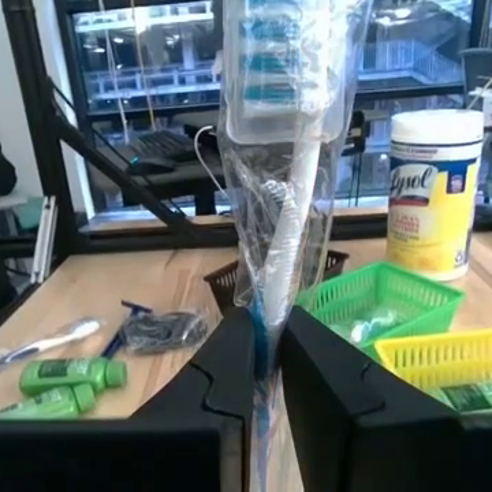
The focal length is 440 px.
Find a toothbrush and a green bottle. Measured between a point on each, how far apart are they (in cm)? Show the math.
Toothbrush: pixel (88, 325), depth ≈ 53.6 cm
Green bottle: pixel (51, 373), depth ≈ 42.9 cm
Gap in the image plane ≈ 2.8 cm
Depth gap = 53.6 − 42.9 = 10.7 cm
Straight-line distance = √(gap in the image plane² + depth gap²) = √(2.8² + 10.7²) = 11.1 cm
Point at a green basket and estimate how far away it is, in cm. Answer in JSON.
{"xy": [379, 286], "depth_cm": 52.9}
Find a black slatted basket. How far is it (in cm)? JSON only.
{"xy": [222, 279], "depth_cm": 55.4}
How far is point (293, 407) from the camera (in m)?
0.087
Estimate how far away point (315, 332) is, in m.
0.088
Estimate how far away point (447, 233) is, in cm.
56.5
